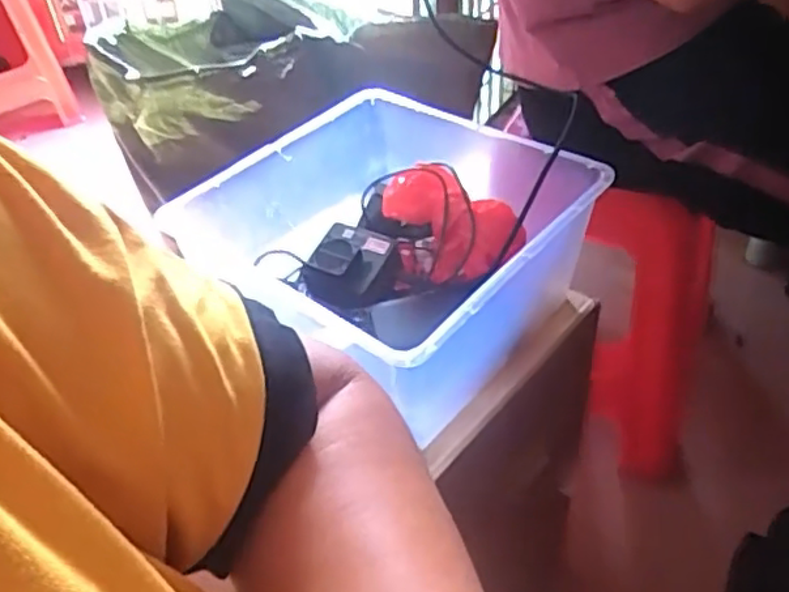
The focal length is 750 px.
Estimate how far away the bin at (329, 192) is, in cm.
72.1
